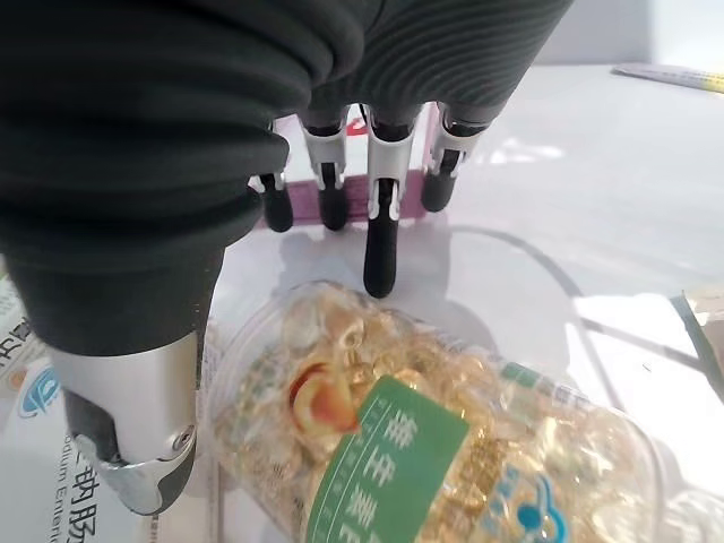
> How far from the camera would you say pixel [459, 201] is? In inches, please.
Somewhere near 6.9 in.
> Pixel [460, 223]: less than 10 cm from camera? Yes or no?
no
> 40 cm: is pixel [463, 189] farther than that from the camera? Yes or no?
no
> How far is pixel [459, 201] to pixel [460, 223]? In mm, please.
The distance is about 15 mm.
